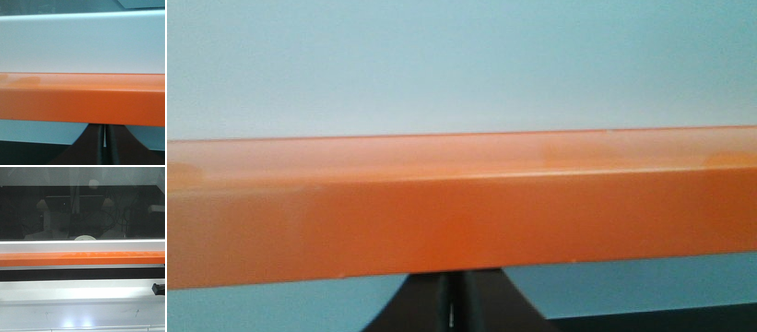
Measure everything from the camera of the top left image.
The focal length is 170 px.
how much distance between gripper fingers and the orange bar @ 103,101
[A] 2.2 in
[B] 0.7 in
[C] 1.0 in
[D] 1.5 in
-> D
